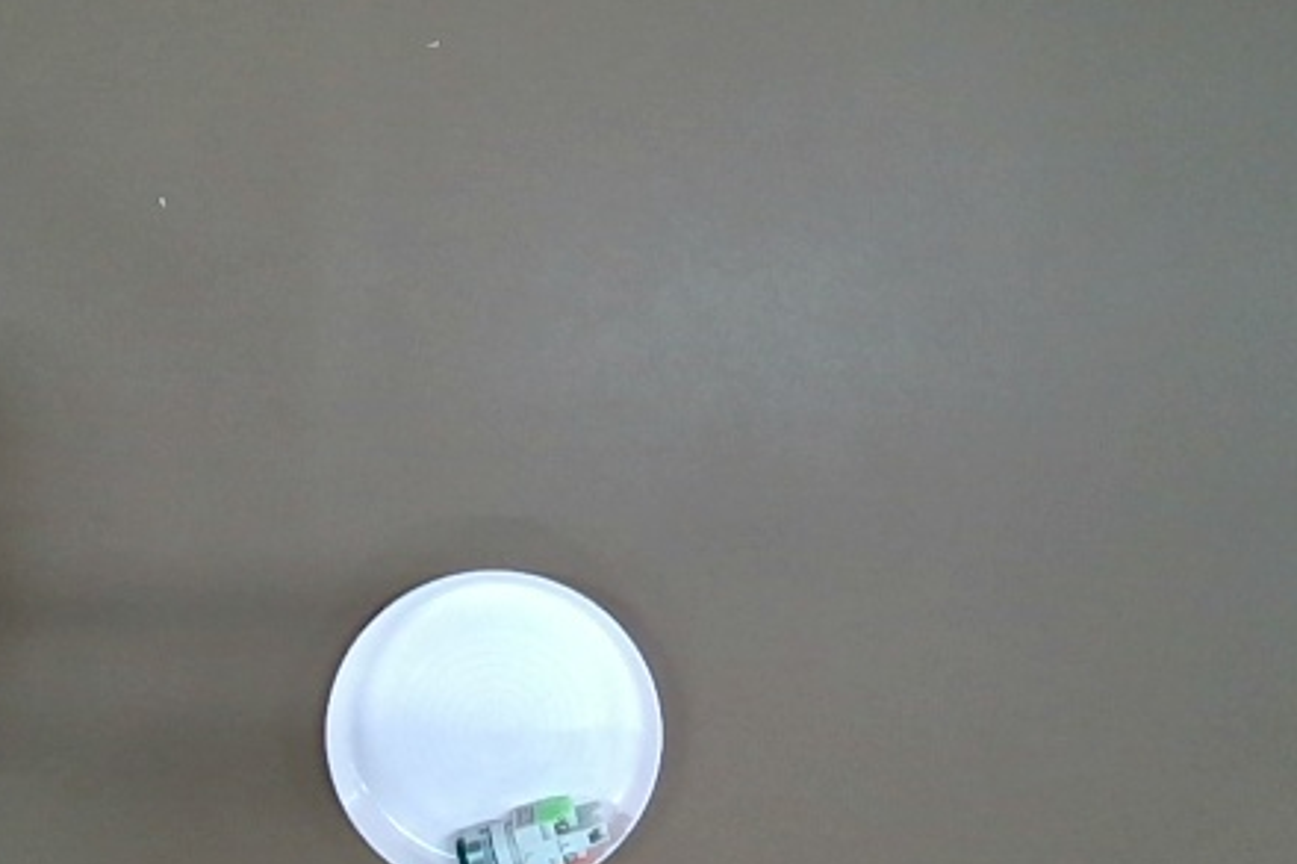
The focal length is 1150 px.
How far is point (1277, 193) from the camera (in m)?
0.608
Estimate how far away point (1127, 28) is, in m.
0.600
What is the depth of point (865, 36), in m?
0.601
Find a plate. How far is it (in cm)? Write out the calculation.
Location: (496, 697)
Endpoints: (328, 734), (661, 734)
Size in pixels = 661 - 328 = 333 px
Physical size ~ 18.4 cm
Depth = focal length * physical size / size in pixels = 1150 * 18.4 / 333 = 63.5 cm
